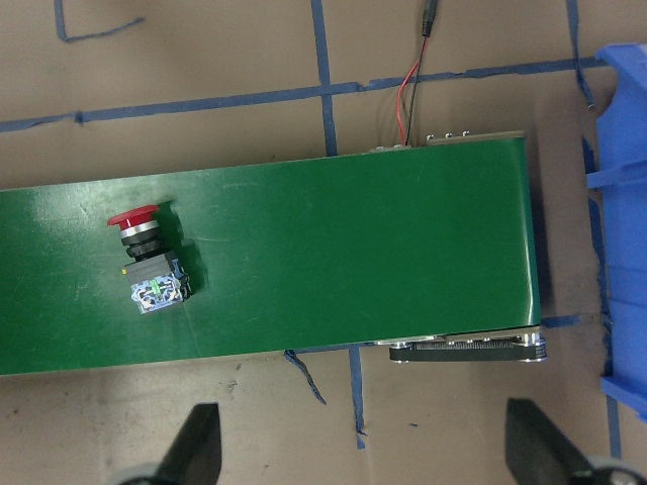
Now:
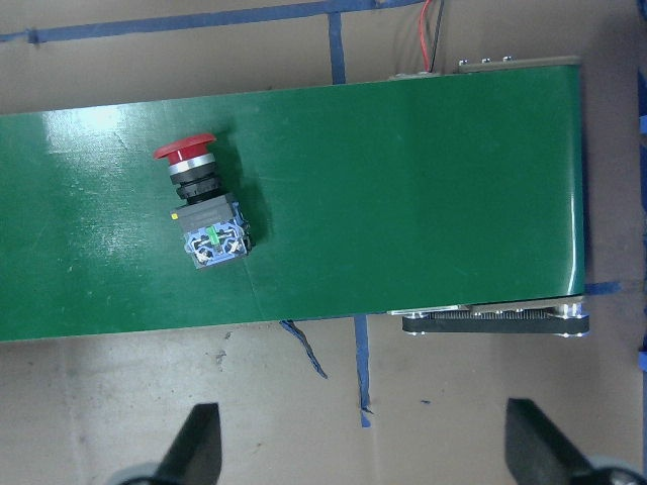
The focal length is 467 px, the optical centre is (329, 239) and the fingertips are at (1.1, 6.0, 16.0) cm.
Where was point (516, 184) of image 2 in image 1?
[476, 234]
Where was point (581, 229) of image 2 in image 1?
[535, 270]
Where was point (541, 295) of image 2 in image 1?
[502, 326]
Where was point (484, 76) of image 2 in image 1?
[446, 148]
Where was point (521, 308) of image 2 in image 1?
[488, 338]
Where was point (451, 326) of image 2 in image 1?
[431, 355]
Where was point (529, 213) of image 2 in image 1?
[489, 257]
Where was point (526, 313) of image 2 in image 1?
[493, 342]
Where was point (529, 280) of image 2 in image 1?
[492, 313]
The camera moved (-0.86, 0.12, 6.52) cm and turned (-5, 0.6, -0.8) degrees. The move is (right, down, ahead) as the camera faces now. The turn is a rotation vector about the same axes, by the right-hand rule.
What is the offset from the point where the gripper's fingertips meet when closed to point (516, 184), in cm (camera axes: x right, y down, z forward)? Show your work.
Same point in image 1: (476, 234)
Lens distortion: small
With the camera's turn undone = (476, 234) rotated by (5, -0.6, 0.8) degrees = (472, 195)
Parallax in x = 472 - 516 = -44 px
Pixels from centre = 472 - 329 = 143 px
Depth = (focal length · move right - pixels from centre · move ahead) / parallax = (467 · (-0.86) - 143 · 6.52) / (-44) = (-401.62 - 932.36) / (-44) = -1333.98 / (-44) = 30.3 cm
Right of the camera = (x - centre x) · depth / focal length = (516 - 329) · 30.3 / 467 = 12.1 cm
Down from the camera = (y - centre y) · depth / focal length = (184 - 239) · 30.3 / 467 = -3.6 cm
From the fingertips = (right, down, depth) - fingertips = (12.1, -3.6, 30.3) - (1.1, 6.0, 16.0) = (11.0, -9.6, 14.3) cm
Between the fingers? no
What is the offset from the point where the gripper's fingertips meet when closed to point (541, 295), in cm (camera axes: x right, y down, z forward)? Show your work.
Same point in image 1: (502, 326)
Lens distortion: small
With the camera's turn undone = (502, 326) rotated by (5, -0.6, 0.8) degrees = (493, 286)
Parallax in x = 493 - 541 = -48 px
Pixels from centre = 493 - 329 = 164 px
Depth = (focal length · move right - pixels from centre · move ahead) / parallax = (467 · (-0.86) - 164 · 6.52) / (-48) = (-401.62 - 1069.28) / (-48) = -1470.9 / (-48) = 30.6 cm
Right of the camera = (x - centre x) · depth / focal length = (541 - 329) · 30.6 / 467 = 13.9 cm
Down from the camera = (y - centre y) · depth / focal length = (295 - 239) · 30.6 / 467 = 3.7 cm
From the fingertips = (right, down, depth) - fingertips = (13.9, 3.7, 30.6) - (1.1, 6.0, 16.0) = (12.8, -2.3, 14.6) cm
Between the fingers? no
